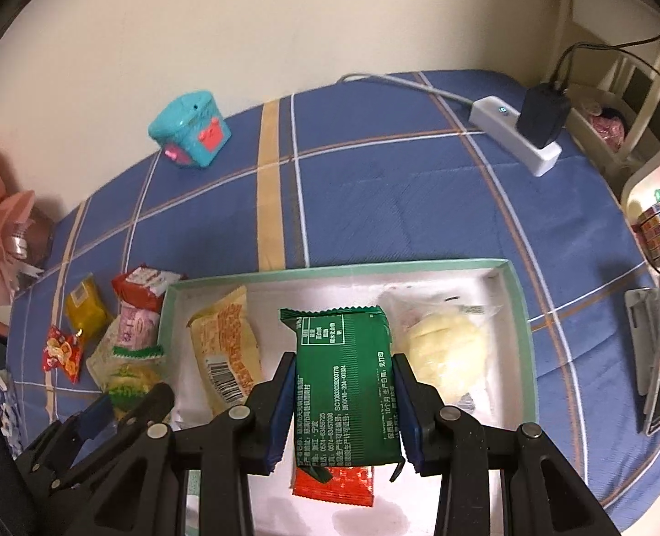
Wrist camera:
What is the distance between the camera and the spot at [369, 199]? Tell me briefly.
Close to 258 millimetres.
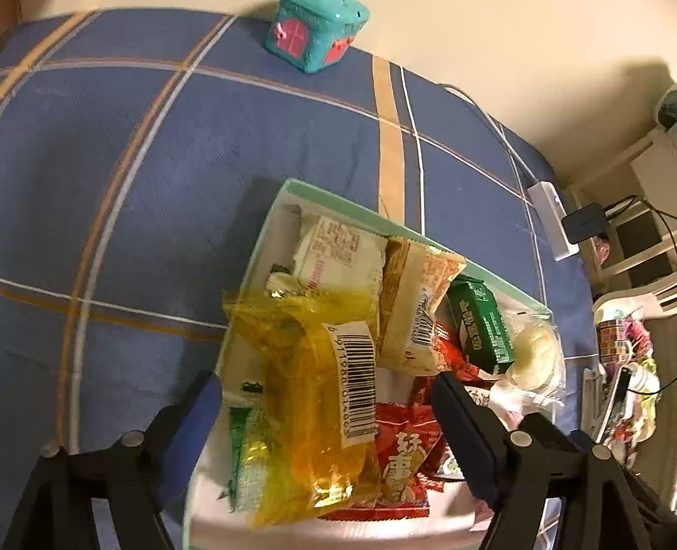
What is the distance between the camera and the spot at [233, 387]? Tell me briefly.
Close to 148 millimetres.
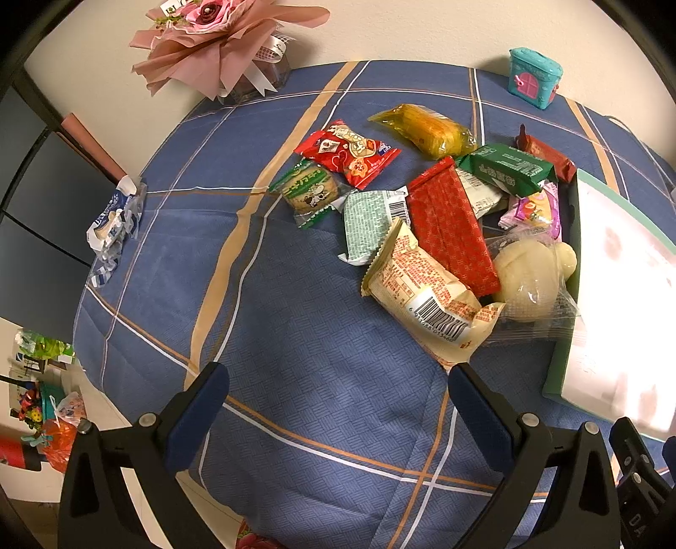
What is the distance between the camera and the spot at [313, 411]? Tell me briefly.
Close to 179 millimetres.
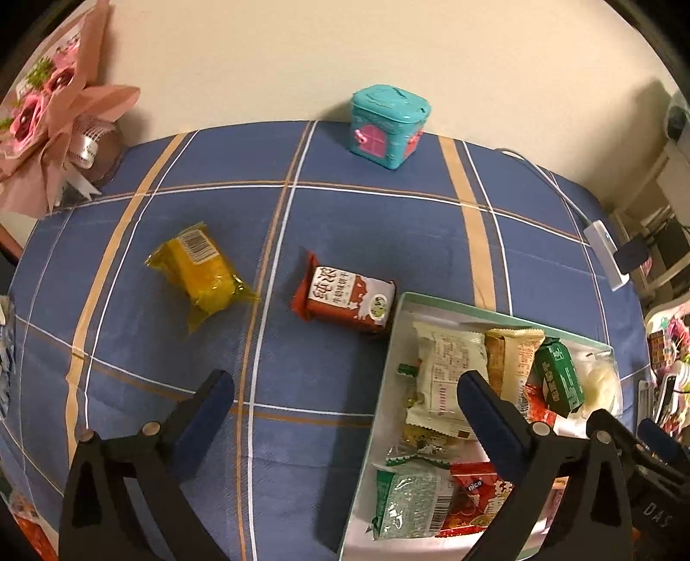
What is the distance between the camera and the spot at [233, 116]? Tell me briefly.
Close to 321 millimetres.
